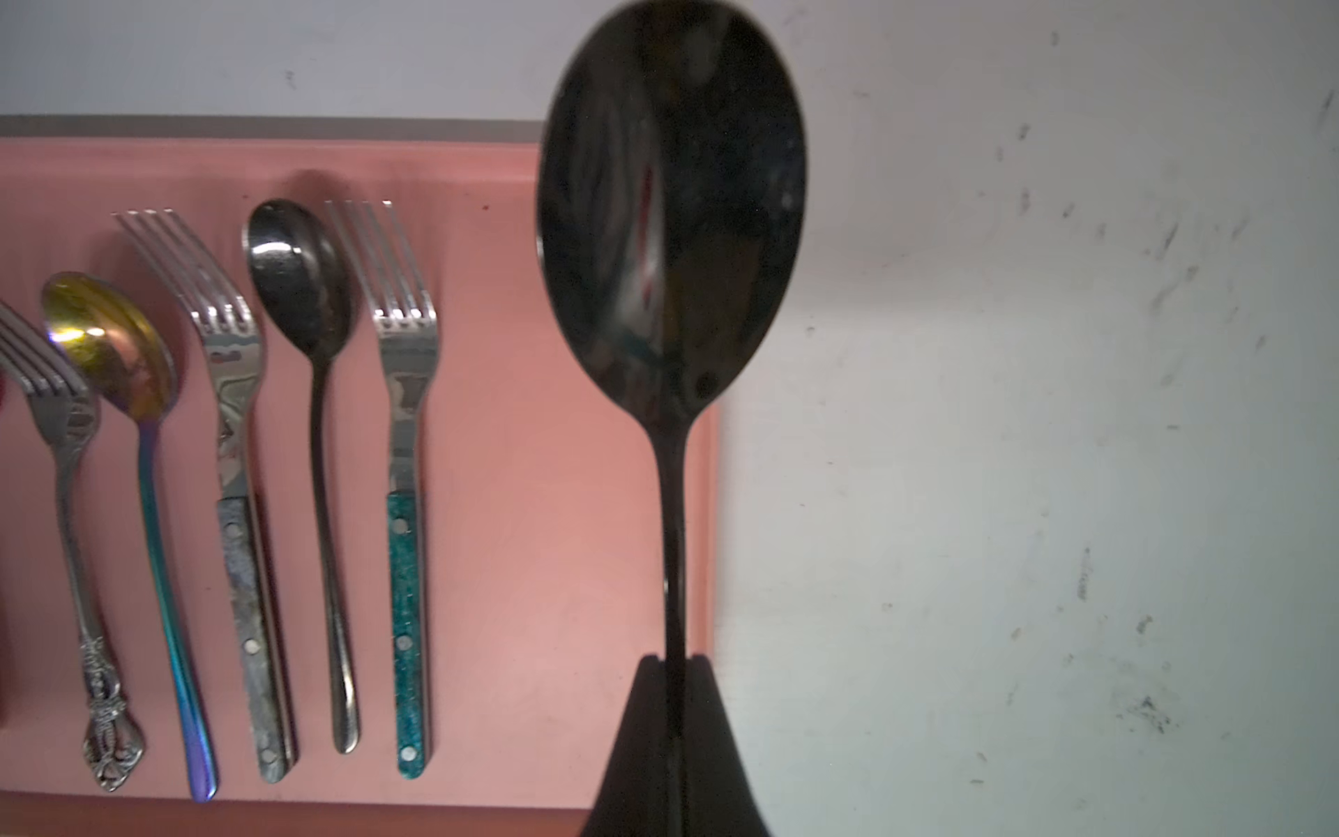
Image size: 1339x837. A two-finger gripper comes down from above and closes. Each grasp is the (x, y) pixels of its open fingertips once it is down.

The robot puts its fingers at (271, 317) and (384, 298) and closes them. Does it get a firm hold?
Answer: Yes

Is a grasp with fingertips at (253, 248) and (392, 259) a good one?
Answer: Yes

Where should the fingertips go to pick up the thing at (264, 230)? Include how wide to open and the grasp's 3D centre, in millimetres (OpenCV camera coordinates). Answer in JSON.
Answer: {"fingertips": [[250, 345], [394, 223]], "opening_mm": 74, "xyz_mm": [-136, -47, 183]}

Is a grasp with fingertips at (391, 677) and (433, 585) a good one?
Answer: No

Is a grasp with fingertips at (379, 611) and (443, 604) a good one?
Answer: Yes

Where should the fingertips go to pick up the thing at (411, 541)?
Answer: [[374, 632], [450, 633]]

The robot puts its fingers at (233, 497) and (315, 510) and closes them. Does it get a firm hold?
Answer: No

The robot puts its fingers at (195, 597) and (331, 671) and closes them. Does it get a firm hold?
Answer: Yes

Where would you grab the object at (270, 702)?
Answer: [[221, 632], [301, 627]]

